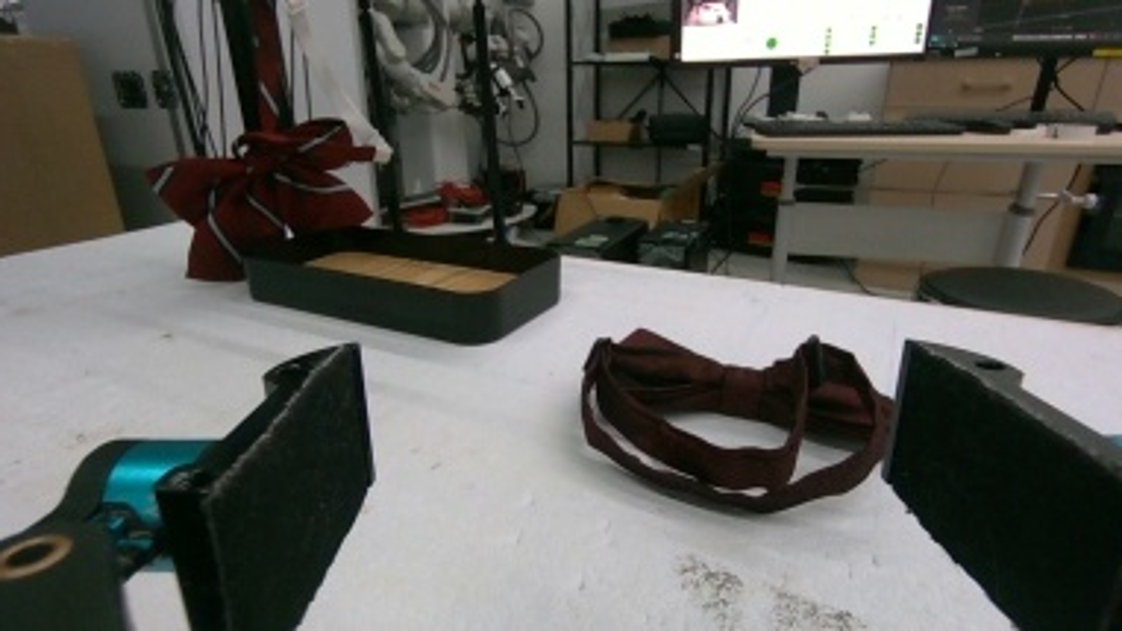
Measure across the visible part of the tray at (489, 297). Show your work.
Actual span ≈ 19.9 cm
Opposite edges: (246, 269), (556, 299)
Span in the image = √((556 - 246)² + (299 - 269)²) = 311 px
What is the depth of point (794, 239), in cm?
183.6
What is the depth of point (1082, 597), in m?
0.066
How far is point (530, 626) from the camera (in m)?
0.169
